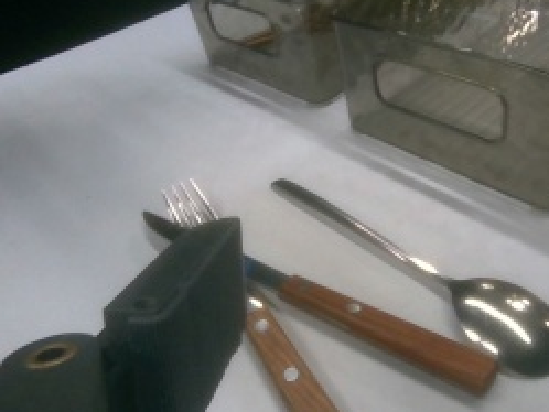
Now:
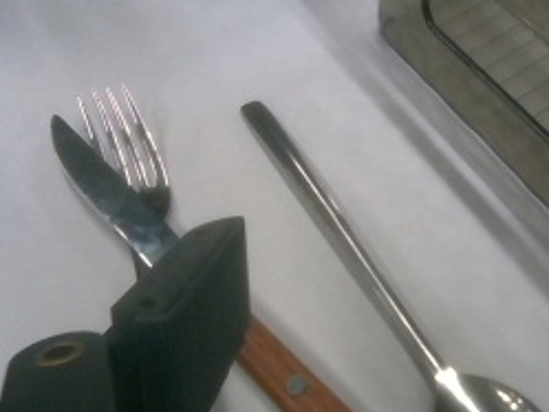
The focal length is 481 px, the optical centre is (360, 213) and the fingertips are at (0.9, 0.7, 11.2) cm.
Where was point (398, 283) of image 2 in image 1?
[404, 248]
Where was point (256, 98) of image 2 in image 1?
[279, 177]
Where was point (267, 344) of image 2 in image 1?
[326, 290]
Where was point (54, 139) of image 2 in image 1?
[145, 224]
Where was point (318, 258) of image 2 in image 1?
[346, 250]
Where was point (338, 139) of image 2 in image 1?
[341, 187]
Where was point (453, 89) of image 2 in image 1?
[410, 142]
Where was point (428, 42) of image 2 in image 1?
[388, 120]
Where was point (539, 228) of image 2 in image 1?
[489, 201]
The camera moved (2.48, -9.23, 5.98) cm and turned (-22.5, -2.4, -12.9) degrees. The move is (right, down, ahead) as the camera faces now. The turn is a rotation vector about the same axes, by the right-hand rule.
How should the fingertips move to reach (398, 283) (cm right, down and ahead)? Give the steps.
Match in image 1: (404, 248)
Lens distortion: small
Without the rotation = (404, 248) rotated by (22.5, 2.4, 12.9) degrees = (440, 67)
Shift in y = 67 - 283 = -216 px
Pixels from centre = 67 - 213 = -146 px
Depth = (focal length * move down - pixels from centre * move ahead) / shift = (481 * (-9.23) - (-146) * 5.98) / (-216) = (-4439.63 - (-873.08)) / (-216) = -3566.55 / (-216) = 16.5 cm
Right of the camera = (x - centre x) * depth / focal length = (398 - 360) * 16.5 / 481 = 1.3 cm
Down from the camera = (y - centre y) * depth / focal length = (283 - 213) * 16.5 / 481 = 2.4 cm
Offset = (right, down, depth) - fingertips = (1.3, 2.4, 16.5) - (0.9, 0.7, 11.2) = (0.4, 1.7, 5.3) cm
If I closed now, would that point be between the fingertips? no
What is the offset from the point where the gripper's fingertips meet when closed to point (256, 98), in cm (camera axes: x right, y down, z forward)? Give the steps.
Match in image 1: (279, 177)
Lens distortion: small
Without the rotation = (279, 177) rotated by (22.5, 2.4, 12.9) degrees = (325, -45)
Shift in y = -45 - 98 = -143 px
Pixels from centre = -45 - 213 = -258 px
Depth = (focal length * move down - pixels from centre * move ahead) / shift = (481 * (-9.23) - (-258) * 5.98) / (-143) = (-4439.63 - (-1542.84)) / (-143) = -2896.79 / (-143) = 20.3 cm
Right of the camera = (x - centre x) * depth / focal length = (256 - 360) * 20.3 / 481 = -4.4 cm
Down from the camera = (y - centre y) * depth / focal length = (98 - 213) * 20.3 / 481 = -4.9 cm
Offset = (right, down, depth) - fingertips = (-4.4, -4.9, 20.3) - (0.9, 0.7, 11.2) = (-5.3, -5.6, 9.1) cm
If I closed now, would that point be between the fingertips? no
